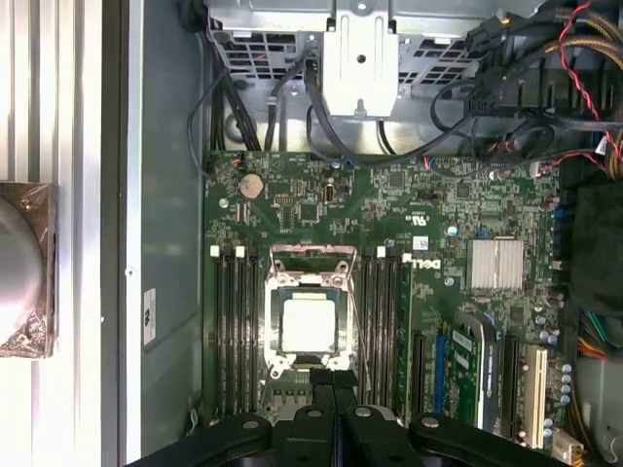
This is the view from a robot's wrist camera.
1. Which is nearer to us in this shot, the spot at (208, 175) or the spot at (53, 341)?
The spot at (208, 175)
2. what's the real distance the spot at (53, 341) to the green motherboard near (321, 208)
27.8 cm
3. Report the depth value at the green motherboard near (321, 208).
33.3 cm
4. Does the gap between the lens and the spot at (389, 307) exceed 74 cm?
No
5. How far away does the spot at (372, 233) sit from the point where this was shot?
33.4 cm
